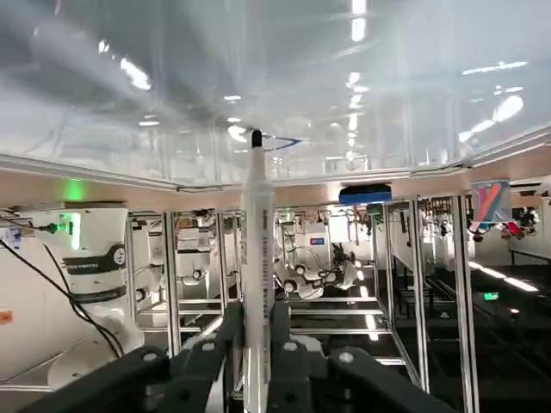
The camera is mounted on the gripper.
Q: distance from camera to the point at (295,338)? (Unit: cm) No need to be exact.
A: It's roughly 11 cm from the lens.
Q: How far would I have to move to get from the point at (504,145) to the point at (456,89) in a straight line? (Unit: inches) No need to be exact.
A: They're about 6 in apart.
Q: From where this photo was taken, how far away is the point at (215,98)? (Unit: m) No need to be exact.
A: The point at (215,98) sits about 0.12 m away.
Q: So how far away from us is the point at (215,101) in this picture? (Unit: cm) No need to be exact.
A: 12 cm from the camera.
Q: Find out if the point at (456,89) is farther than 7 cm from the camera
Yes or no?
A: Yes
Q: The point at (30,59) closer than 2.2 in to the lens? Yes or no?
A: No
